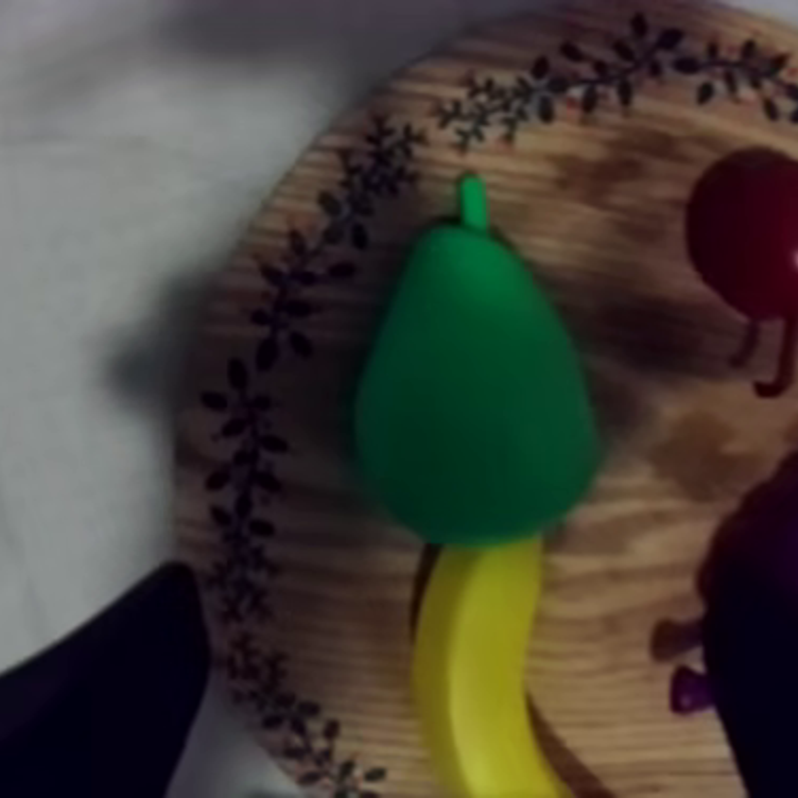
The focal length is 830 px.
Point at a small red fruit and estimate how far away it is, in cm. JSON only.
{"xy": [777, 230], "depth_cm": 20.2}
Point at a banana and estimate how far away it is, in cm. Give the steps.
Pixel: (474, 682)
Opposite edges: (409, 681), (525, 668)
Span in pixels = √((525 − 409)² + (681 − 668)²) = 117 px
Physical span ≈ 3.3 cm
Depth = focal length × physical span / span in pixels = 830 × 3.3 / 117 = 23.4 cm
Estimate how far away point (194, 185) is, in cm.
21.3
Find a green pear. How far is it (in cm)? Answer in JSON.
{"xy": [474, 404], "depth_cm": 19.4}
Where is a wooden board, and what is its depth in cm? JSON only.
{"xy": [283, 321], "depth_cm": 21.9}
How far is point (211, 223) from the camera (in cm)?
21.6
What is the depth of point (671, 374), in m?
0.246
